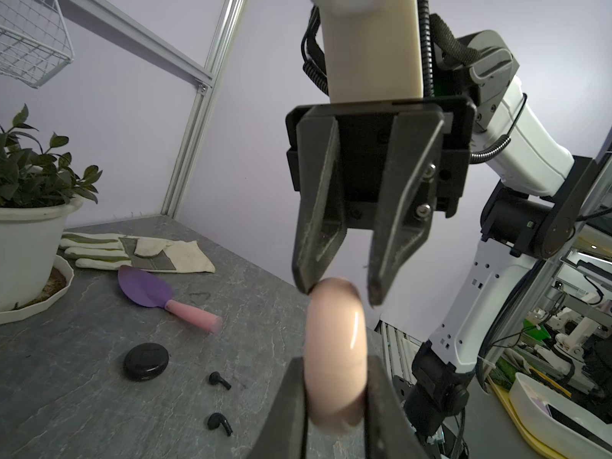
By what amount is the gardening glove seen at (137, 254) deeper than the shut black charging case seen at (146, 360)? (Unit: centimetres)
20.4

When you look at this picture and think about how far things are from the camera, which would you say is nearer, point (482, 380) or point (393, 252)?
point (393, 252)

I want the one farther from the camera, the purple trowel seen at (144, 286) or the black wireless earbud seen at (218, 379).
purple trowel

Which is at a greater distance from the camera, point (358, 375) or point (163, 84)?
point (163, 84)

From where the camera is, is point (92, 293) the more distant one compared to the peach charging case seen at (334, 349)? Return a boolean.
True

